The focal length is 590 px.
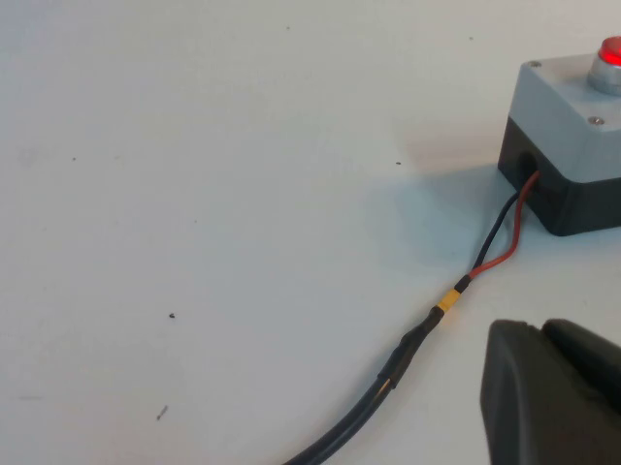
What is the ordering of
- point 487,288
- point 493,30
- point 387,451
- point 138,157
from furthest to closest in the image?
point 493,30 → point 138,157 → point 487,288 → point 387,451

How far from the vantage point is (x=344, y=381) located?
25.3 cm

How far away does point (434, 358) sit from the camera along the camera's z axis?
0.259m

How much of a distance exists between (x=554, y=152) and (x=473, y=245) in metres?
0.061

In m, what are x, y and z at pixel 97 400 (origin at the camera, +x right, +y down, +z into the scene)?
(-0.091, 0.069, 0.252)

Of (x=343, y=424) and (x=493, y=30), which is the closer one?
(x=343, y=424)

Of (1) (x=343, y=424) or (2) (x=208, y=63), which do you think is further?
(2) (x=208, y=63)

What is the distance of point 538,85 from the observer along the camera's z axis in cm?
30.6

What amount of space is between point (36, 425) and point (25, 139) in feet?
0.784

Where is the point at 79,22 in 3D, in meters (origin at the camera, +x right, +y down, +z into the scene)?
(-0.222, -0.206, 0.567)

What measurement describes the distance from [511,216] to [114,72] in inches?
13.31

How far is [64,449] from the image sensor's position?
0.775 ft

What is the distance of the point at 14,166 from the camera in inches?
15.34

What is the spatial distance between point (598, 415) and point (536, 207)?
26.0 cm

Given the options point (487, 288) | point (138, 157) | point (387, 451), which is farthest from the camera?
point (138, 157)

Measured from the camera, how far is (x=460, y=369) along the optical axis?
10.03 inches

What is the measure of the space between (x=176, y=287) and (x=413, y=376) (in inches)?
4.97

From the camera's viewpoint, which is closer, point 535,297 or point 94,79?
point 535,297

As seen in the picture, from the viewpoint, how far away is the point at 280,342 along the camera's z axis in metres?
0.270

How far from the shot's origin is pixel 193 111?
431mm

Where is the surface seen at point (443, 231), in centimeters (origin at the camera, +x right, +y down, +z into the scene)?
(7.1, -0.4, 32.1)

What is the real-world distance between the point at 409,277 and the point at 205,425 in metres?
0.122

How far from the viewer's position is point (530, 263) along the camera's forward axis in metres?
0.300
